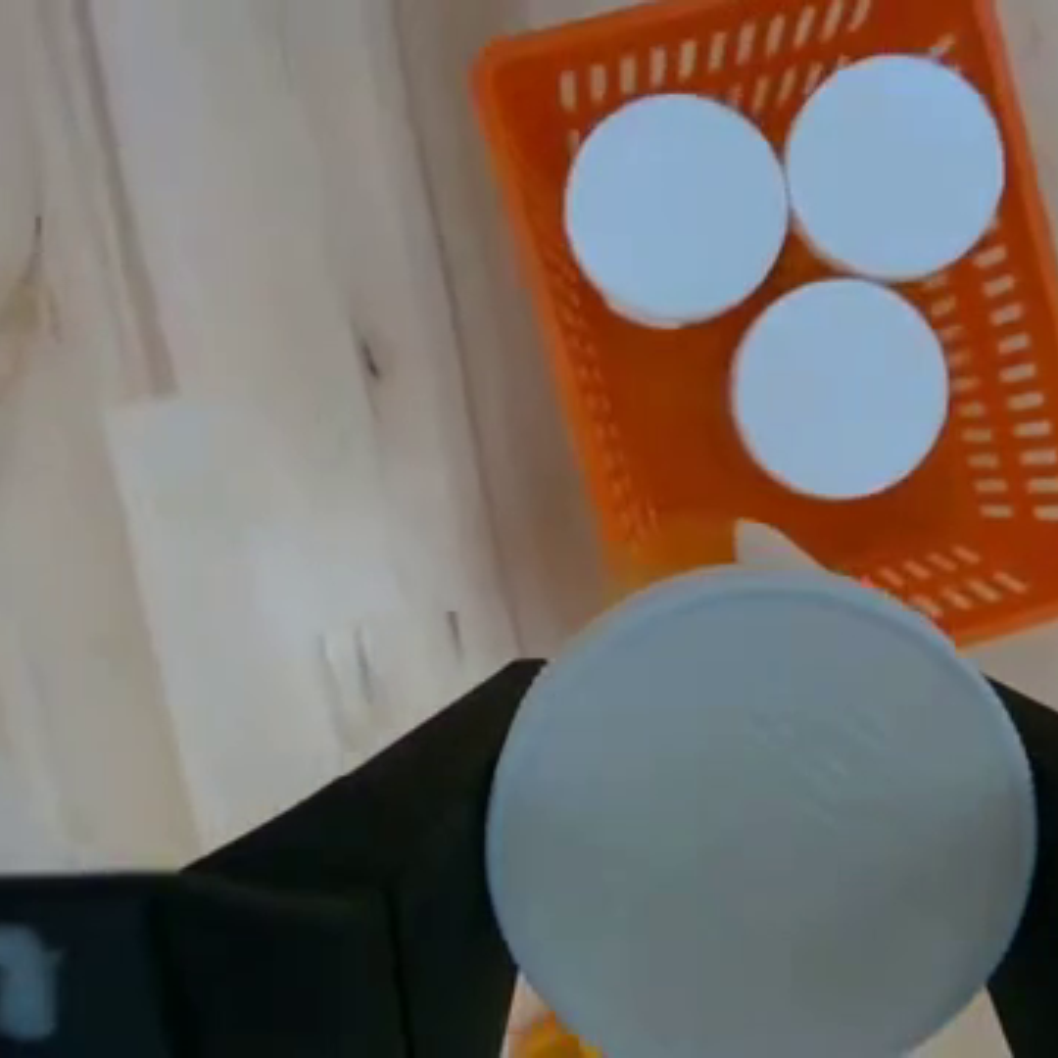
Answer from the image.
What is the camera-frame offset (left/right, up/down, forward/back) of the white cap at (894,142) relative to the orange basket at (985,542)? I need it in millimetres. Left 40 mm, then up 82 mm, then back 63 mm.
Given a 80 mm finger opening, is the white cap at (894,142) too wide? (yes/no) No.
